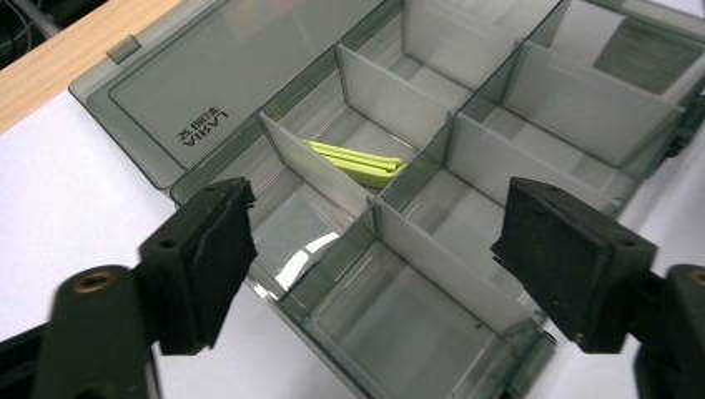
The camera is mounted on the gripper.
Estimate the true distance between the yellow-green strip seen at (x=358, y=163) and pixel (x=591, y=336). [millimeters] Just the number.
113
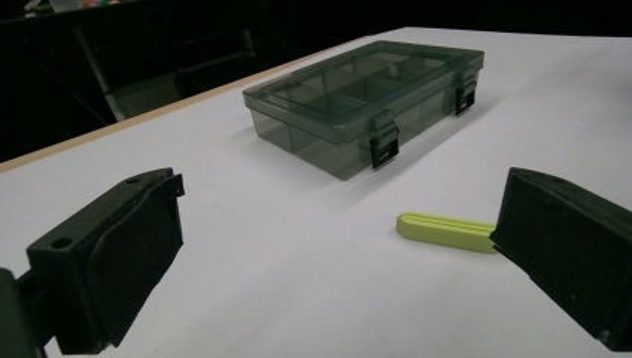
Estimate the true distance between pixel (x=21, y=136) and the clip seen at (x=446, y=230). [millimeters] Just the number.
1910
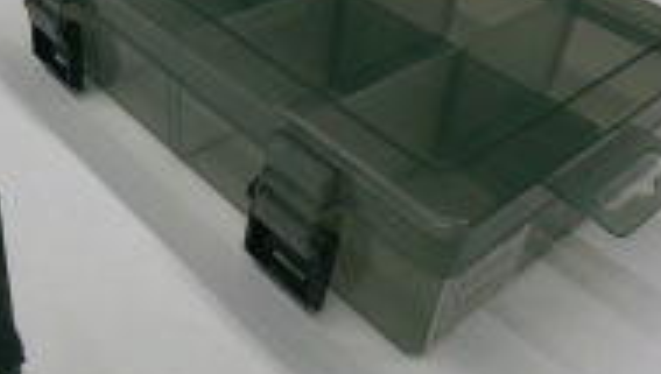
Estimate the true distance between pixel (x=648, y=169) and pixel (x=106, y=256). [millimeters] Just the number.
144
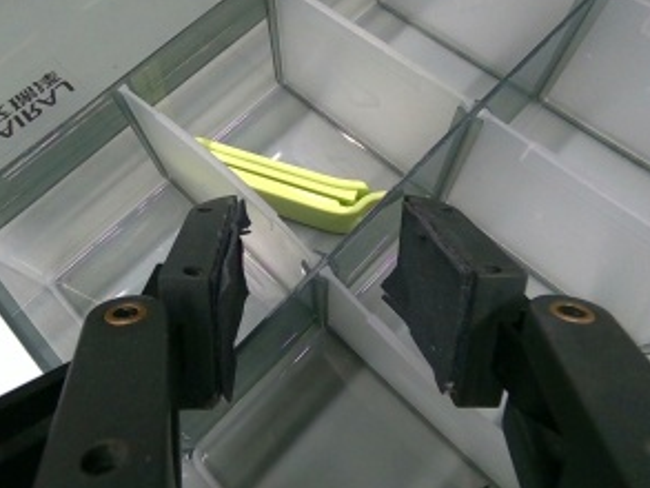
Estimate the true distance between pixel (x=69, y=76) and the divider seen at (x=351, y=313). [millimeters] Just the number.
140
